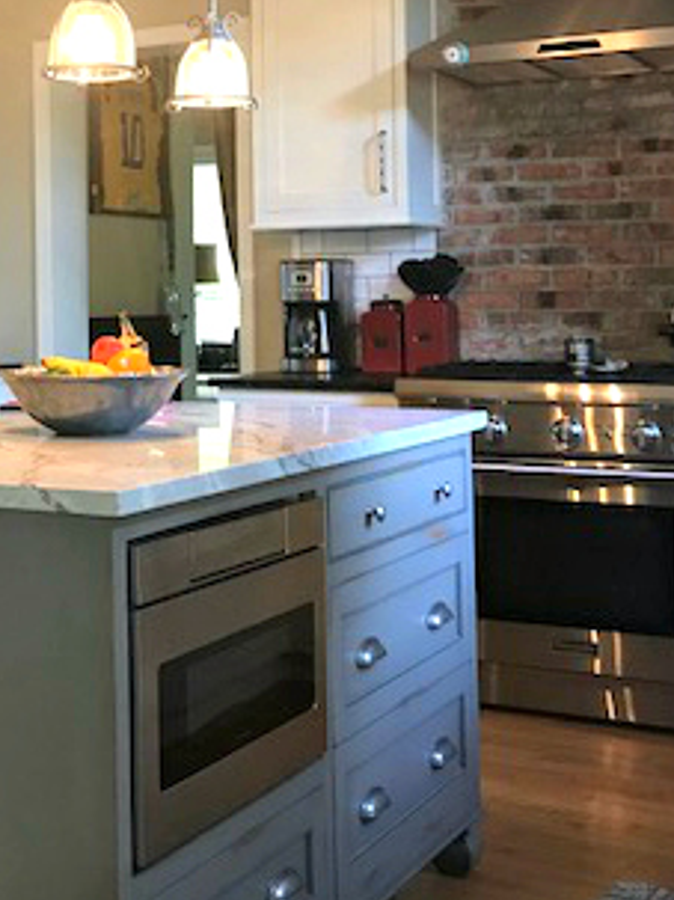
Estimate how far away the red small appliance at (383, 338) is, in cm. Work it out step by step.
Endpoints: (382, 299), (382, 379)
Real span ≈ 25.5 cm
Apparent span = 379 - 299 = 80 px
Focal length ≈ 1510 px
Distance = focal length * real span / apparent span = 1510 * 25.5 / 80 = 481.3 cm
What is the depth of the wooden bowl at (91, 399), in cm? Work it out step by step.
Endpoints: (2, 379), (181, 379)
Real span ≈ 30.4 cm
Apparent span = 181 - 2 = 179 px
Distance = focal length * real span / apparent span = 1510 * 30.4 / 179 = 256.4 cm
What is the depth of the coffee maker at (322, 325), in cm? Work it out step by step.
Endpoints: (316, 258), (320, 377)
Real span ≈ 39.7 cm
Apparent span = sqrt((320 - 316)^2 + (377 - 258)^2) = 119 px
Distance = focal length * real span / apparent span = 1510 * 39.7 / 119 = 503.8 cm
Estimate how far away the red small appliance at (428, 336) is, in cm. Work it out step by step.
Endpoints: (428, 297), (428, 371)
Real span ≈ 23.5 cm
Apparent span = 371 - 297 = 74 px
Distance = focal length * real span / apparent span = 1510 * 23.5 / 74 = 479.5 cm
